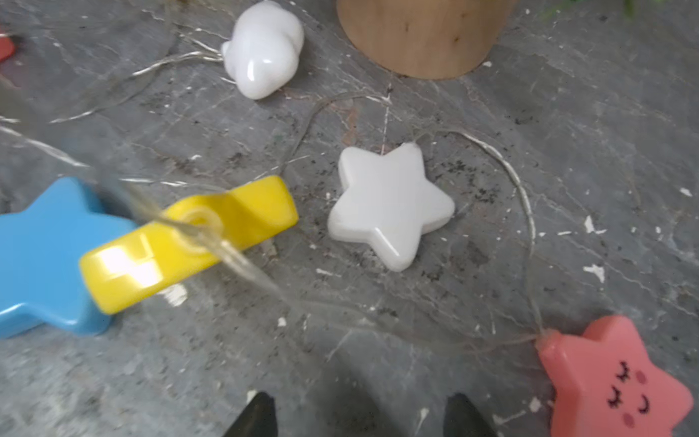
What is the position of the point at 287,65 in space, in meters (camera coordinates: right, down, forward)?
(-0.030, -0.069, 0.165)

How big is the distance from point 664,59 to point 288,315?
1.012 ft

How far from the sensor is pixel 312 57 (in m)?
0.20

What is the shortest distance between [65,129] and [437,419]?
0.666 feet

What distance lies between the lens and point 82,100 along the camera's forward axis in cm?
17.0

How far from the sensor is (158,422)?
0.12 metres

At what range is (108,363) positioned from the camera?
0.13m

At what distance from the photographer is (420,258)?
0.16 metres

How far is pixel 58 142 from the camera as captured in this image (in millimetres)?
160

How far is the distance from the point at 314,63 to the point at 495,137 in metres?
0.11

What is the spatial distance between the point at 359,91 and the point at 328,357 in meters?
0.13

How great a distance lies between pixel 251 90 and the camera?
16.4cm

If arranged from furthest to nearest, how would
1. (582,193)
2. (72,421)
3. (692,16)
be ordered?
(692,16) → (582,193) → (72,421)

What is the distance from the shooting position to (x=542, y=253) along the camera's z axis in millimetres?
164

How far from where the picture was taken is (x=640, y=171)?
0.19 metres

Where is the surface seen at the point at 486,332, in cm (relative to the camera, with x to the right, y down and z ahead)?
(6.0, 4.7, 14.6)

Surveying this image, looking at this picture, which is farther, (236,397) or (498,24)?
(498,24)

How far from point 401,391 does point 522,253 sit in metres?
0.09

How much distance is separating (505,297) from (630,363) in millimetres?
50

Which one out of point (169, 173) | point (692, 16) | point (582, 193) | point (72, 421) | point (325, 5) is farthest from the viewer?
point (692, 16)

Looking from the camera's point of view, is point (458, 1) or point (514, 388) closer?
point (514, 388)

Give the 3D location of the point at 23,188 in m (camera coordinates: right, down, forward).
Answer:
(-0.138, -0.012, 0.151)

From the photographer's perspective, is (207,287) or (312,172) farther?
(312,172)
